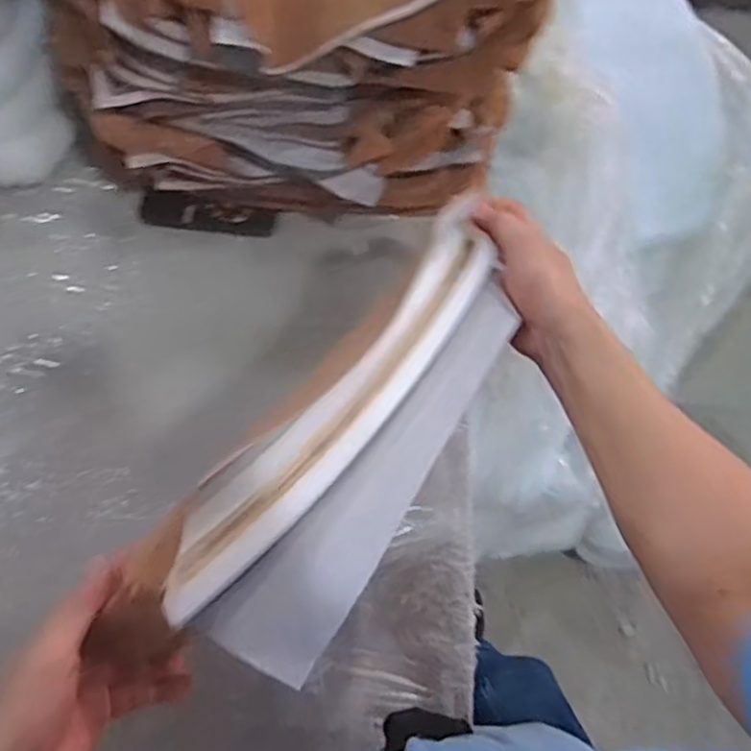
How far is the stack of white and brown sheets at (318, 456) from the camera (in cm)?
48.5
